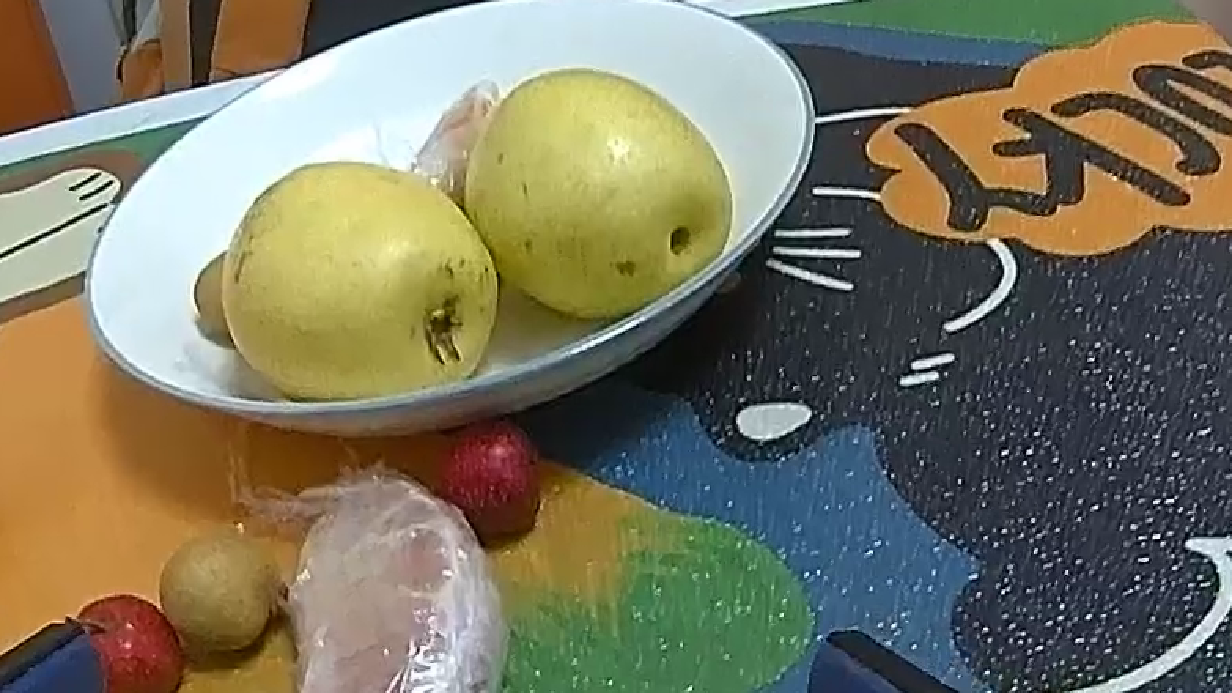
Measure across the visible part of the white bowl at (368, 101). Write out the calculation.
Actual size ≈ 19.5 cm
Edge pixels: (94, 331), (811, 106)
Apparent size = √((811 − 94)² + (331 − 106)²) = 751 px
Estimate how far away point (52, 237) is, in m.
0.443
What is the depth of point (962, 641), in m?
0.205
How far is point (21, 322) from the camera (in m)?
0.396
